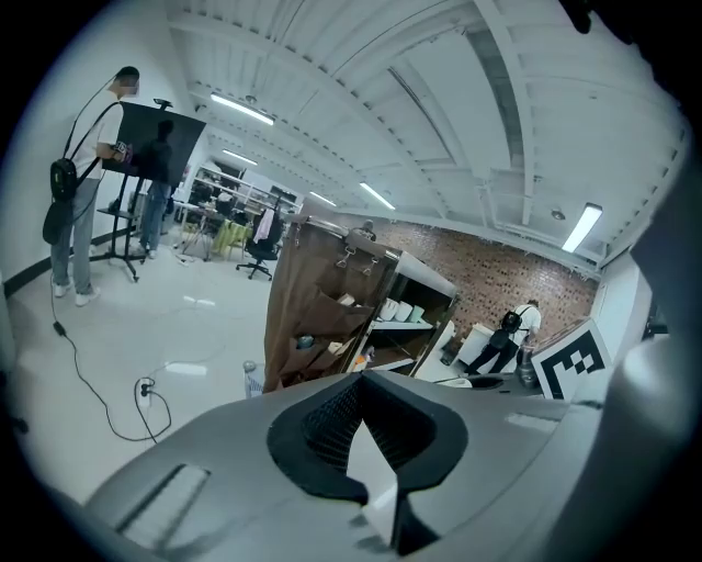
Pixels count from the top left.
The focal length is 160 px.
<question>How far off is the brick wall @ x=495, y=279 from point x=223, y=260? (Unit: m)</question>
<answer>4.96 m</answer>
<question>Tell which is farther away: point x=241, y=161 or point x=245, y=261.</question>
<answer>point x=241, y=161</answer>
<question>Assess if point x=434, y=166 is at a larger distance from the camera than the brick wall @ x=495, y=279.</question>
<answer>no</answer>
